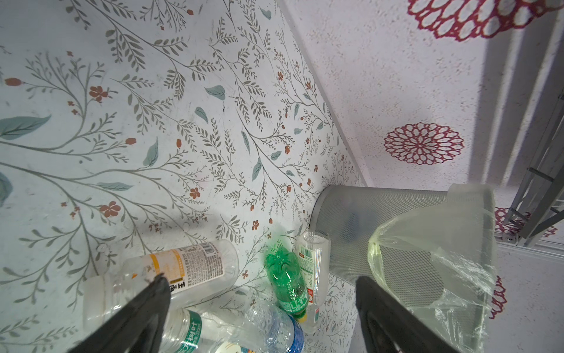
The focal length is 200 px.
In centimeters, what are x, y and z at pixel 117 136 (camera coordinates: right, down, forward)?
(-15.1, -3.7, 20.2)

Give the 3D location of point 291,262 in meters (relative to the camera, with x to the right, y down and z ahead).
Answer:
(0.045, 0.142, 0.342)

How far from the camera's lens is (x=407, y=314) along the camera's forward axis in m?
0.068

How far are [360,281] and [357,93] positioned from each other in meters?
0.495

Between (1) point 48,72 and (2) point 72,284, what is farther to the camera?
(2) point 72,284

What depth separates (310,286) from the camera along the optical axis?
0.400m

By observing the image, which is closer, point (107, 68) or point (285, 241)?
point (107, 68)

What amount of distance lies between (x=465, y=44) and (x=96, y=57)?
51.7cm

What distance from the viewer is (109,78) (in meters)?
0.193

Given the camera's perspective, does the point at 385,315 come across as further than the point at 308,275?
No

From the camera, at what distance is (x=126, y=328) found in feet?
0.211

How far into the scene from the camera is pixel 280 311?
34.8cm

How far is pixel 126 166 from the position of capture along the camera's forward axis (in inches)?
8.23

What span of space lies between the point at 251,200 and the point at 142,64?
8.78 inches

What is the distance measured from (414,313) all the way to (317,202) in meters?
0.249

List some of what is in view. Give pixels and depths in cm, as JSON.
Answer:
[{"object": "orange-striped label", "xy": [183, 265], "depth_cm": 21.0}, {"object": "counter", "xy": [122, 122], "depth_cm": 20.4}]

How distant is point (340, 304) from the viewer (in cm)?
64.2

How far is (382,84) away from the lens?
1.445ft
